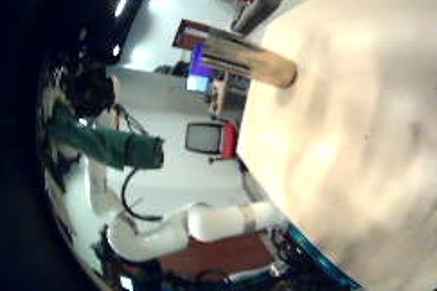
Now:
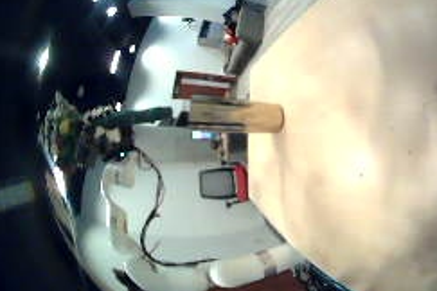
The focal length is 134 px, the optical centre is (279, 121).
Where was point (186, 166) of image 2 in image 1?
[175, 116]
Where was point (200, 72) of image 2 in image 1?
[206, 25]
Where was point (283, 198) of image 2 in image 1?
[276, 153]
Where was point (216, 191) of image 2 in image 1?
[201, 145]
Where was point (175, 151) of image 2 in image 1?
[166, 100]
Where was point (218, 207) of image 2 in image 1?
[200, 161]
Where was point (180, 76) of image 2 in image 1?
[185, 25]
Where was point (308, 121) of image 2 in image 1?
[322, 80]
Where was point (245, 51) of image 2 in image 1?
[258, 11]
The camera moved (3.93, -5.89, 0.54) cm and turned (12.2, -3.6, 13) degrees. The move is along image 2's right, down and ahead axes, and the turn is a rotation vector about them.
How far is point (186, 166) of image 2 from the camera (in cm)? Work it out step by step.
In image 1: (175, 116)
Lens distortion: too large to triangulate
Depth by eye: about 210.7 cm
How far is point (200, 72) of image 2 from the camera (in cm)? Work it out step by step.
In image 1: (206, 25)
Lens distortion: too large to triangulate
Depth by eye: about 365.1 cm
